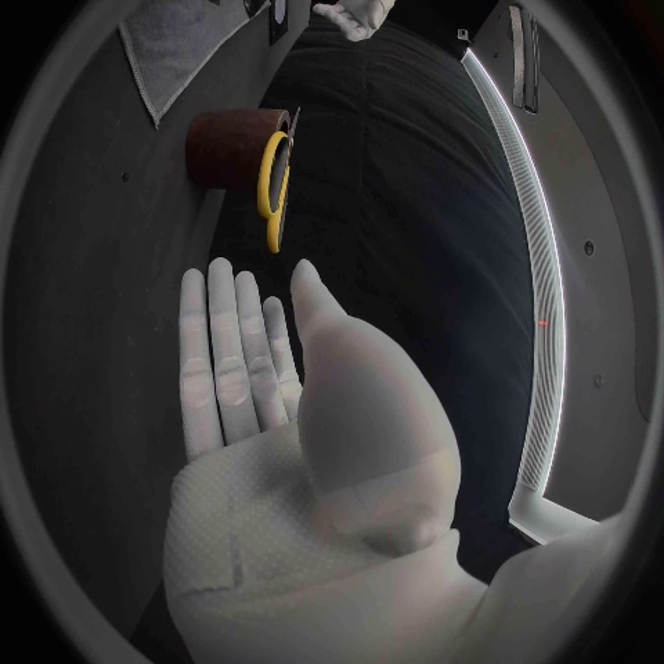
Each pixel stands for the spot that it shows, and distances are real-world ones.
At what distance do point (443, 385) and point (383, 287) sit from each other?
0.432 metres

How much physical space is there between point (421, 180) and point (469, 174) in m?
0.451

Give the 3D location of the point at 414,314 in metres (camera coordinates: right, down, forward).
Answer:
(0.345, -0.055, 0.691)

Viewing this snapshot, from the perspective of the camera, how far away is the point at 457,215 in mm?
743

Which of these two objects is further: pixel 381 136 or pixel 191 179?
pixel 381 136

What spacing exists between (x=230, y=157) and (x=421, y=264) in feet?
2.448

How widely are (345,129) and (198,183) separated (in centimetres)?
78.4

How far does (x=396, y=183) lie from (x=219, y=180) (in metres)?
0.776

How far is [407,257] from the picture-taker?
0.692m

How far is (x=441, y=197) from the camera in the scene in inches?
28.73

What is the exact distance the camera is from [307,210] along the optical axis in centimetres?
62.4

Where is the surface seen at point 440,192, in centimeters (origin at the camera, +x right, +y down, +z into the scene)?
(56.4, -55.6, 72.9)

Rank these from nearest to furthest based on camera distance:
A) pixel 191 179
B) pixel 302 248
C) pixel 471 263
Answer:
pixel 191 179
pixel 302 248
pixel 471 263

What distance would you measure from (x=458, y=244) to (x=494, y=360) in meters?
0.528

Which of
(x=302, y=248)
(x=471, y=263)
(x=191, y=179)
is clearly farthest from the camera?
(x=471, y=263)

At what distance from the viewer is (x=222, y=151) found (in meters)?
0.145

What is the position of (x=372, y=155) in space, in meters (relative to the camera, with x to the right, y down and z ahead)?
(0.201, -0.627, 0.670)

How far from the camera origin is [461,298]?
729mm

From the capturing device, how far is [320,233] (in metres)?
0.634

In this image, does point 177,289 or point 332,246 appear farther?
point 332,246

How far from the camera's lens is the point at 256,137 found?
0.142 m

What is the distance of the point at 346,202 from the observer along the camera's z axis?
65.1cm
